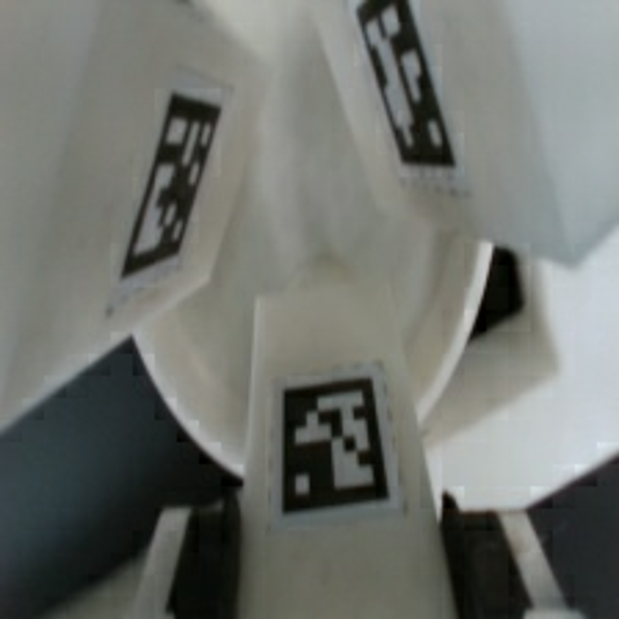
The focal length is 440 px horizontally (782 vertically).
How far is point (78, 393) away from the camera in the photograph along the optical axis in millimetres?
172

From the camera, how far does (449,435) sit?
12.4cm

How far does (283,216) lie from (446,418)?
6.1 cm

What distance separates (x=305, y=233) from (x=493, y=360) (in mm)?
62

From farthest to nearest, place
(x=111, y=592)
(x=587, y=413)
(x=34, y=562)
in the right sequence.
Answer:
(x=34, y=562)
(x=111, y=592)
(x=587, y=413)

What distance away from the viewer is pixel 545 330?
0.120 m

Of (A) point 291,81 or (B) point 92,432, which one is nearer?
(A) point 291,81

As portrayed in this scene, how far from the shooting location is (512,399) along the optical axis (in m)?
0.120

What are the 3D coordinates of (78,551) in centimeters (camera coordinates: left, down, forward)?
(10.0, 5.9, 18.6)

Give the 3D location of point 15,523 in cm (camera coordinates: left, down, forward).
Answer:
(12.9, 5.3, 18.8)

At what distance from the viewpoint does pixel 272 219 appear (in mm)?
142

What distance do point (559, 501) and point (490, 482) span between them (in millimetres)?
49

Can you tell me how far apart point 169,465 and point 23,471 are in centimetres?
6.5

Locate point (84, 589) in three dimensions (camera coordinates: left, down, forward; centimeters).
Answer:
(9.6, 6.7, 18.4)

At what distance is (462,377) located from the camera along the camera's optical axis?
136mm

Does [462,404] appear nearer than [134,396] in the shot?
Yes

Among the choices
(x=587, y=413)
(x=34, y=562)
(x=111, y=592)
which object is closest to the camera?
(x=587, y=413)

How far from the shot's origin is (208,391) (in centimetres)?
13.5

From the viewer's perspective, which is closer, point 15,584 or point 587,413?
point 587,413

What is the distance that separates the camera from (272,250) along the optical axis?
0.143 m

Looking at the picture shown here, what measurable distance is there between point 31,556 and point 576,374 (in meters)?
0.212

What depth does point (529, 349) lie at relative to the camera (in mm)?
128
